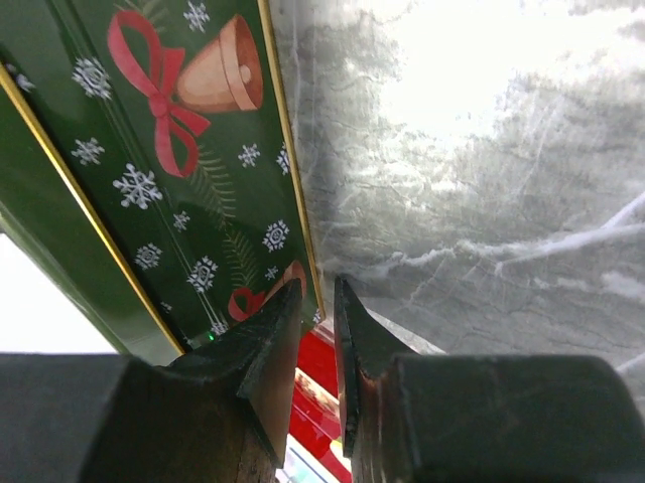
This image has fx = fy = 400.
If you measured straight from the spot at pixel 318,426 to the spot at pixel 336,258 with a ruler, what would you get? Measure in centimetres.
20.4cm

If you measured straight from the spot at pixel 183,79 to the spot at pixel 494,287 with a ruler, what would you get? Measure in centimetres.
8.7cm

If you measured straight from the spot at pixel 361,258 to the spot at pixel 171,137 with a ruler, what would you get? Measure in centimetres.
6.7cm

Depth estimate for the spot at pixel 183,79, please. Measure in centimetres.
8.8cm

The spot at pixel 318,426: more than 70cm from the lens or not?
no

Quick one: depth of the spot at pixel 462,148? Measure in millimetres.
79mm

